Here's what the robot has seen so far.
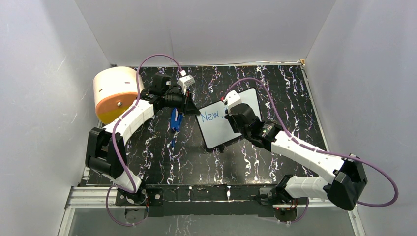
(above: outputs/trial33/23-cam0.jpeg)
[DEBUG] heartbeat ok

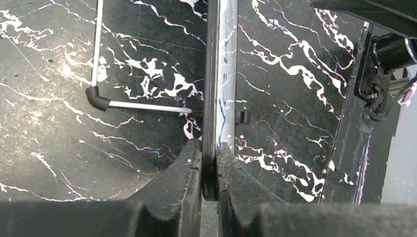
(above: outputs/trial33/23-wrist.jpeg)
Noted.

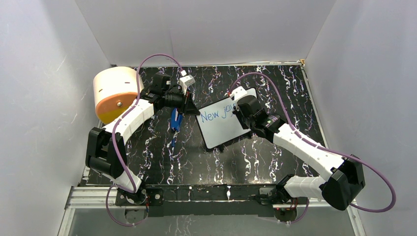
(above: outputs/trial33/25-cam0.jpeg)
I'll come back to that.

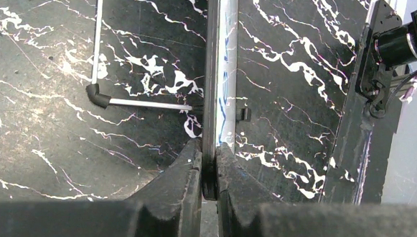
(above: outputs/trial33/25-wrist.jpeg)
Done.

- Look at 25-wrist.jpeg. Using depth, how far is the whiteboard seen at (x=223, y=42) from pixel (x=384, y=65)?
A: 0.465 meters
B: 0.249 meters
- A
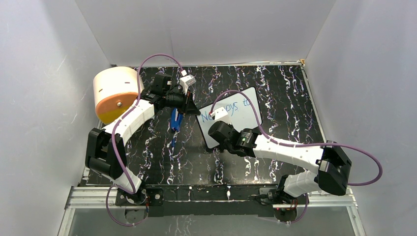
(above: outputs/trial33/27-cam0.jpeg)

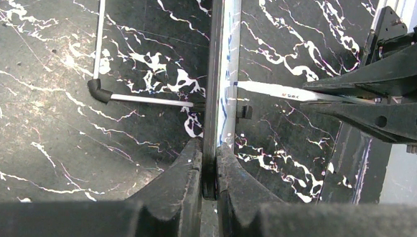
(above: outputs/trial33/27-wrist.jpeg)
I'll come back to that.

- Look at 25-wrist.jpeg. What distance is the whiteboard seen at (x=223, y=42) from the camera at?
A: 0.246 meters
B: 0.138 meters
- B
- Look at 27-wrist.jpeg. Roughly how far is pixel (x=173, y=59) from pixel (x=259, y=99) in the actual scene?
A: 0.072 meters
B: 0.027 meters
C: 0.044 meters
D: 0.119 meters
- D
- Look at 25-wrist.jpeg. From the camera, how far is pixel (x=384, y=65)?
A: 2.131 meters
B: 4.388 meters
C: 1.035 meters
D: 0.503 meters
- D
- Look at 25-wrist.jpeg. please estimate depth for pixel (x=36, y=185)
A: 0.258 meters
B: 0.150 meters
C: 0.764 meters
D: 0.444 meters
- A
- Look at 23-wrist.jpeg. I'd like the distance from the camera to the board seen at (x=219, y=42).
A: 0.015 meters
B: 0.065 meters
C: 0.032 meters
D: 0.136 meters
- D
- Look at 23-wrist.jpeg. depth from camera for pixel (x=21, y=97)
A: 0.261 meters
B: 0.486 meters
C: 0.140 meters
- A
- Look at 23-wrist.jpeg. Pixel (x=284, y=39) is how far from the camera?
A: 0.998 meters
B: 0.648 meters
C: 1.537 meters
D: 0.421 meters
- D
